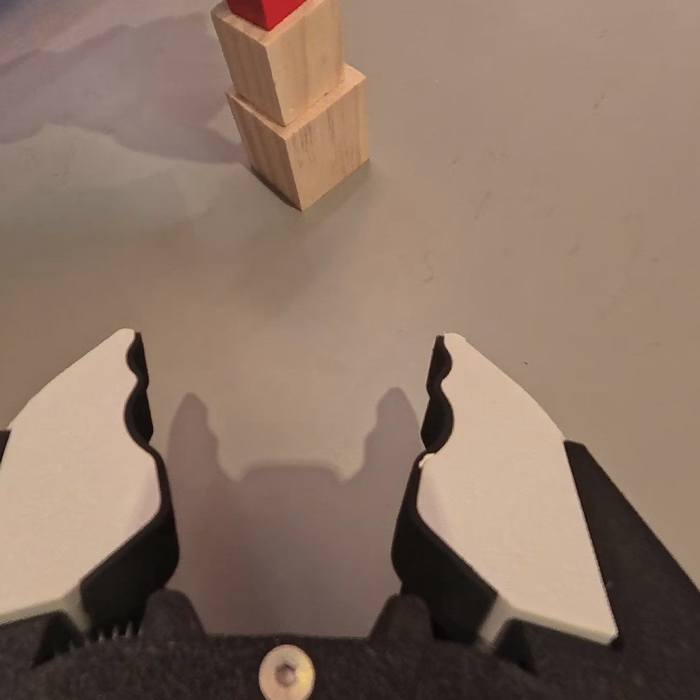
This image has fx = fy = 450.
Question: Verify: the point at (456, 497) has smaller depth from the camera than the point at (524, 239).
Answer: yep

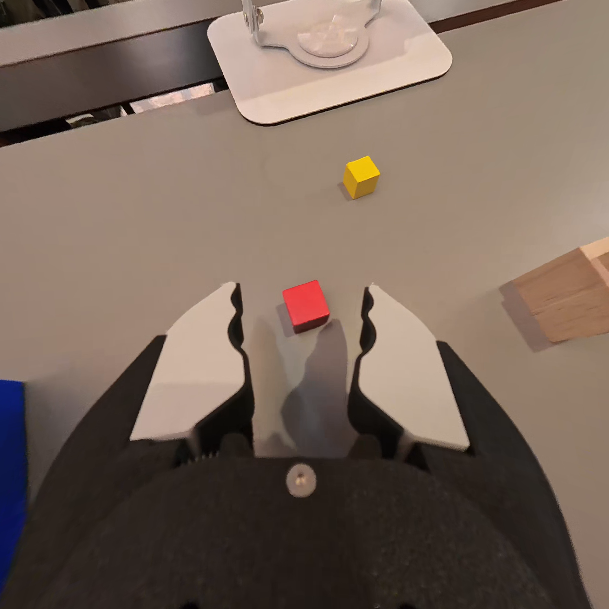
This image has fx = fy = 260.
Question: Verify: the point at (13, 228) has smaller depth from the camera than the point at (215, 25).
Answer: yep

